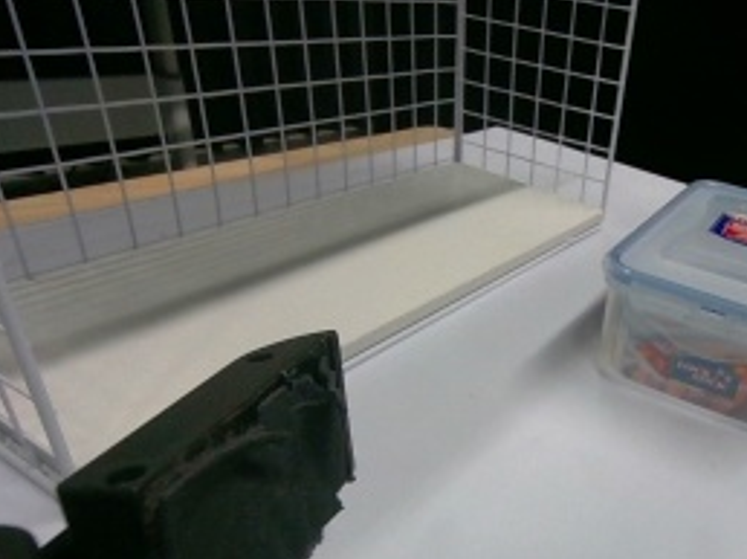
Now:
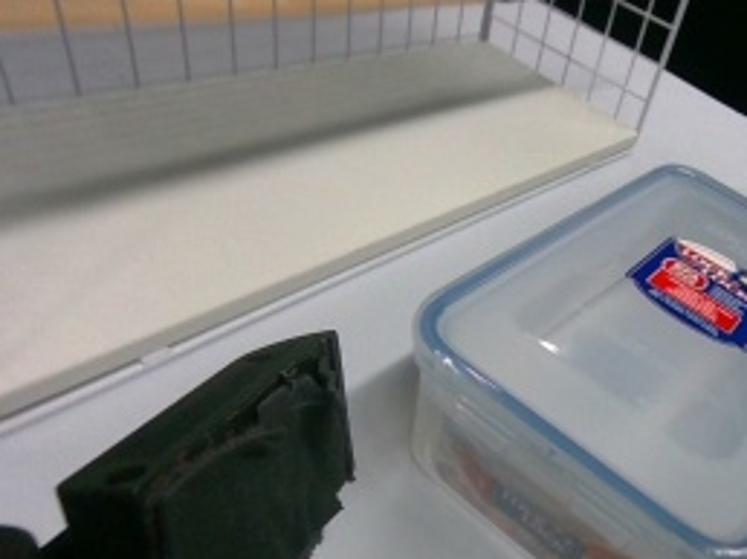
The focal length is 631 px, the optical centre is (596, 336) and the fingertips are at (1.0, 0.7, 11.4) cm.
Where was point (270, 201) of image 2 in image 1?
[305, 299]
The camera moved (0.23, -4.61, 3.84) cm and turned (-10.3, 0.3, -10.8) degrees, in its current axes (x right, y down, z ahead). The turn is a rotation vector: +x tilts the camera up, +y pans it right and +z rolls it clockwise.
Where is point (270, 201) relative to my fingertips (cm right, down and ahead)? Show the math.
In image 1: (305, 299)
Lens distortion: small
Corrected for the turn = (305, 299) rotated by (10.3, -0.3, 10.8) degrees = (314, 126)
Parallax in y = 126 - 201 = -75 px
Pixels from centre = 126 - 336 = -210 px
Depth = (focal length × move down - pixels from centre × move ahead) / parallax = (631 × (-4.61) - (-210) × 3.84) / (-75) = (-2908.91 - (-806.4)) / (-75) = -2102.51 / (-75) = 28.0 cm
Right of the camera ≈ -14.6 cm
Down from the camera ≈ -6.1 cm
Offset = (right, down, depth) - fingertips = (-14.6, -6.1, 28.0) - (1.0, 0.7, 11.4) = (-15.6, -6.8, 16.6) cm
Would the fingertips close on that exact spot? no
